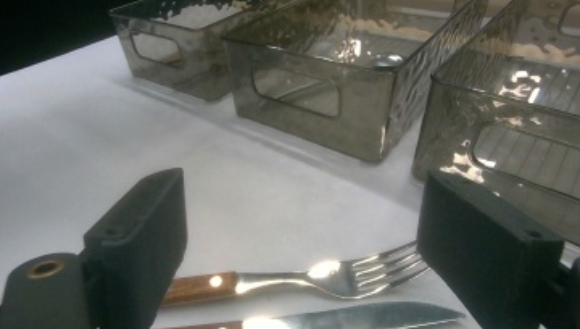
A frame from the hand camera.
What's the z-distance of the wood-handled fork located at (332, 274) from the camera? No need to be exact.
~20 centimeters
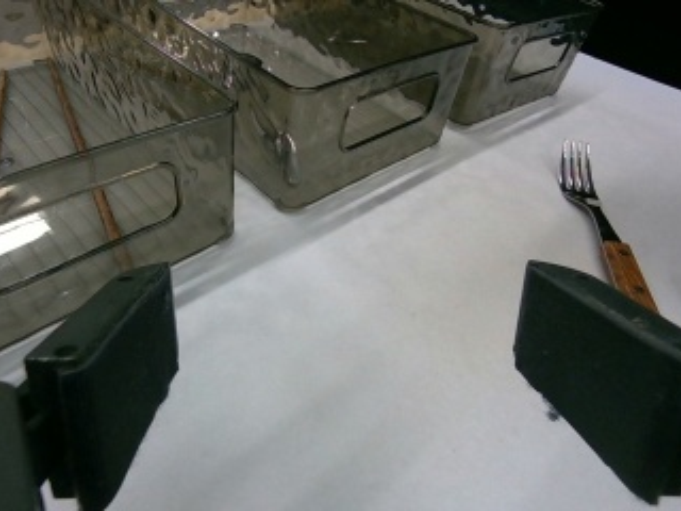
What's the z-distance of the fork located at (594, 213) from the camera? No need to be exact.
~30 centimeters
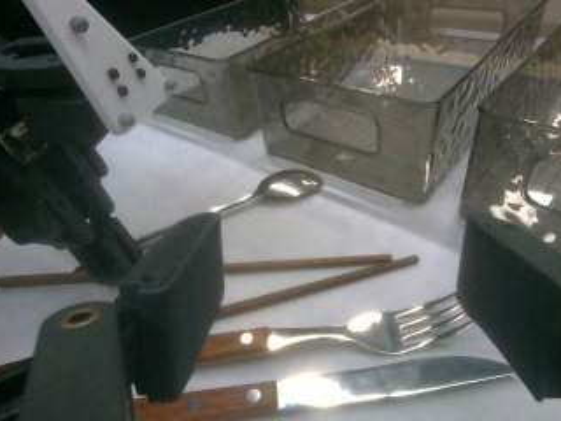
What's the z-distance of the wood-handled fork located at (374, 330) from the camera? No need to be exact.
~19 centimeters
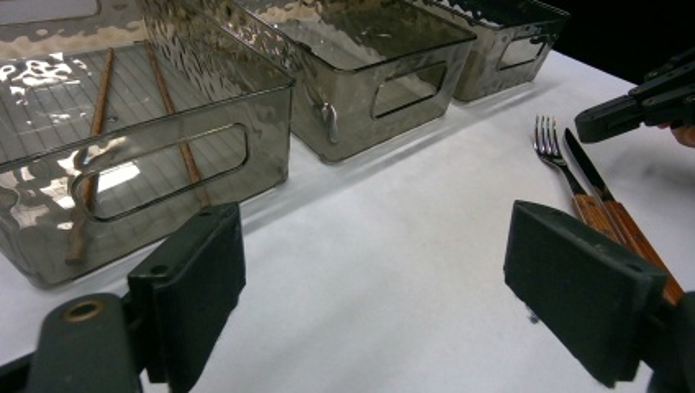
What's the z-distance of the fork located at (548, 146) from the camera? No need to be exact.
~33 centimeters
